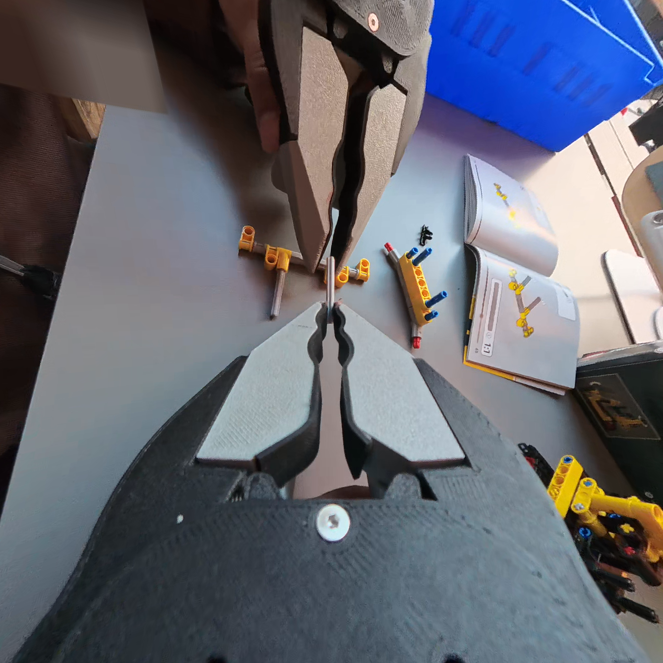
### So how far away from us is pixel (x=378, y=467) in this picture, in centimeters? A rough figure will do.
About 7cm

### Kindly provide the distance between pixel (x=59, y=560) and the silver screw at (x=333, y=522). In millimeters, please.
About 133mm

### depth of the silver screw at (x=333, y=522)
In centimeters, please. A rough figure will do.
About 5cm

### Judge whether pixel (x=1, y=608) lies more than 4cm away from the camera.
Yes

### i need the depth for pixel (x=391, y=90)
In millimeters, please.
About 145mm

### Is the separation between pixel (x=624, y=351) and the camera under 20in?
Yes

